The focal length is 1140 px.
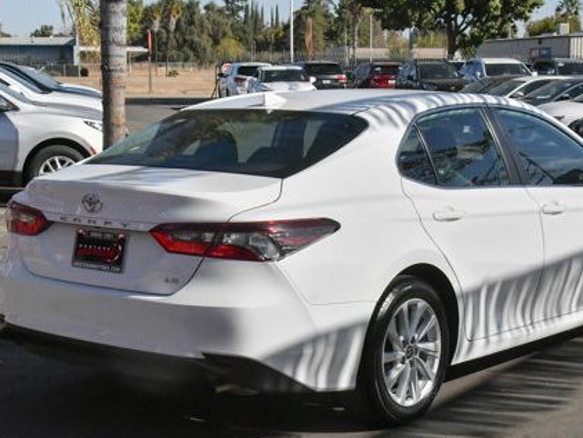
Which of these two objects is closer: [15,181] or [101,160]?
[101,160]

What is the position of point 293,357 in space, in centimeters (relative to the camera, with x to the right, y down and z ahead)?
(1, 59, 484)

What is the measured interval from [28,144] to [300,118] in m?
8.25

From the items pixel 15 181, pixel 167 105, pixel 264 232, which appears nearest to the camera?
pixel 264 232

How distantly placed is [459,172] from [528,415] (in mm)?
1277

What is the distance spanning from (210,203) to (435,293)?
1.27 meters

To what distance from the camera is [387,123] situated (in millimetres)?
5639

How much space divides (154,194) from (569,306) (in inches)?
107

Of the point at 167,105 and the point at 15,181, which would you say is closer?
the point at 15,181

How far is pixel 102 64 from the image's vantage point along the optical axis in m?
13.3

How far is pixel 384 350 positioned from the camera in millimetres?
5217

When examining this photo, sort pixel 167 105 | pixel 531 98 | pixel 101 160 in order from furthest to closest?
pixel 167 105
pixel 531 98
pixel 101 160

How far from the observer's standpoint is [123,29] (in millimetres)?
13336

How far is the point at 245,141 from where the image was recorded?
5659mm

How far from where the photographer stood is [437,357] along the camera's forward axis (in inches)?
216

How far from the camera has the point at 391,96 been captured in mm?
6139

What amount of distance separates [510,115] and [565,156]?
1.71ft

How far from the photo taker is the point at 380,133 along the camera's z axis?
5.56 metres

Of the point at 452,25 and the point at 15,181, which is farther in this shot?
the point at 452,25

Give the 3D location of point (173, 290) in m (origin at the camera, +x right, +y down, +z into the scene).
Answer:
(-0.50, 0.30, 4.84)

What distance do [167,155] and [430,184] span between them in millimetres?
1314

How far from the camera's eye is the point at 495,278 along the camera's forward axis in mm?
5817

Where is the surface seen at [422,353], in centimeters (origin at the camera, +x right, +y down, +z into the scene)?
(62, 64, 542)
